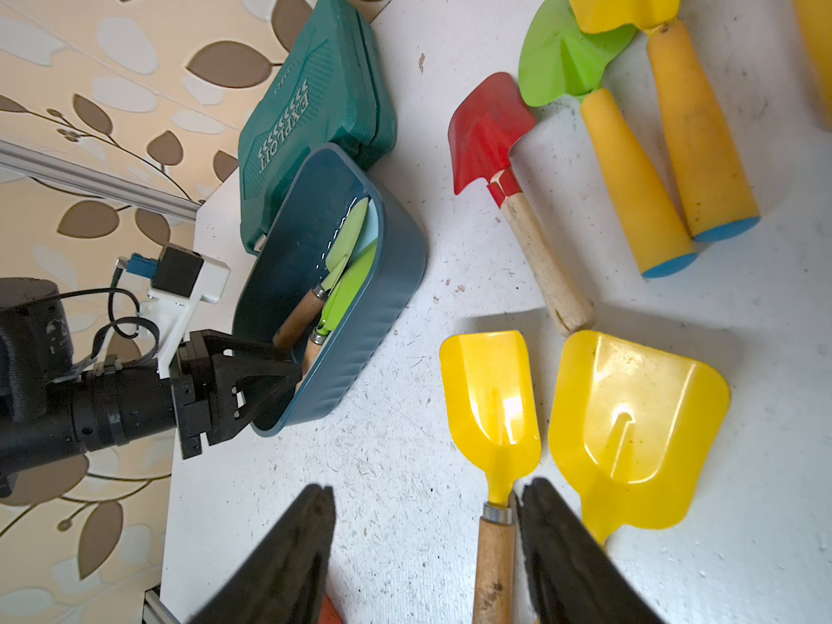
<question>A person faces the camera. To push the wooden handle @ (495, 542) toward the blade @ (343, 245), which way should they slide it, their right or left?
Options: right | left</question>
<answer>right</answer>
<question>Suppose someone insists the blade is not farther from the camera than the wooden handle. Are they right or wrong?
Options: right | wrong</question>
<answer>wrong</answer>
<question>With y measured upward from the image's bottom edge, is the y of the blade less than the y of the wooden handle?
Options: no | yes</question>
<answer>no</answer>
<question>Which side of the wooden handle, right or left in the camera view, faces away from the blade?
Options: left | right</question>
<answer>right</answer>
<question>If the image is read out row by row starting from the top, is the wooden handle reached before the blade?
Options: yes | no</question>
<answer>no</answer>
